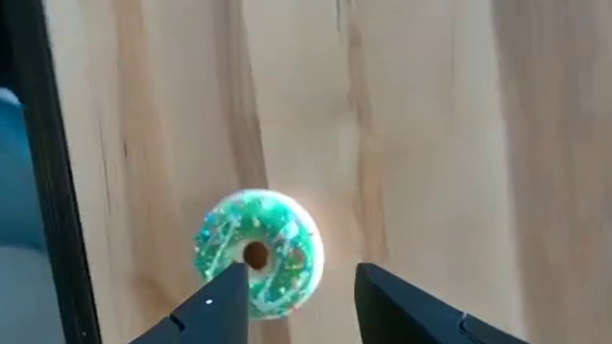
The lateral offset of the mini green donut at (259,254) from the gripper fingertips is 1.3 cm left.
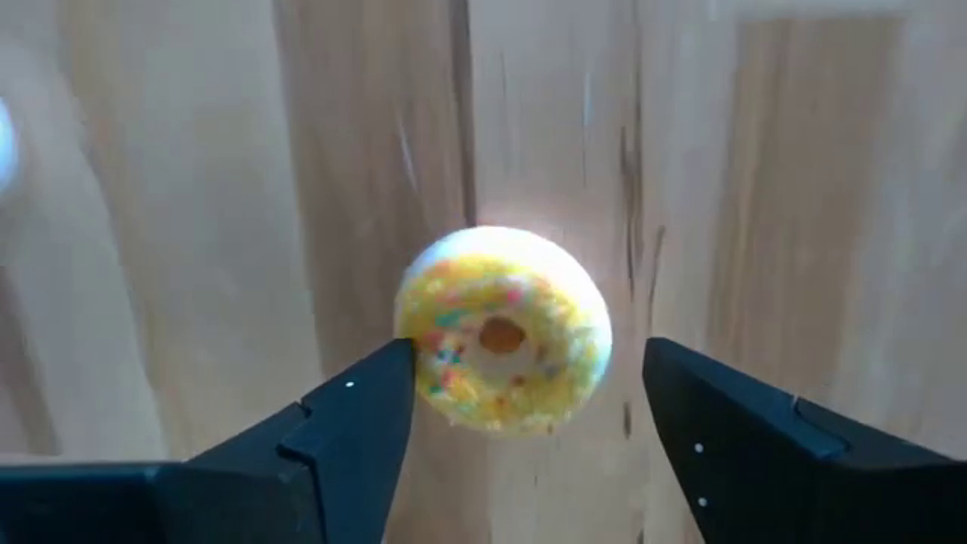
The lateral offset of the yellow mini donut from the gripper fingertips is 0.7 cm left.
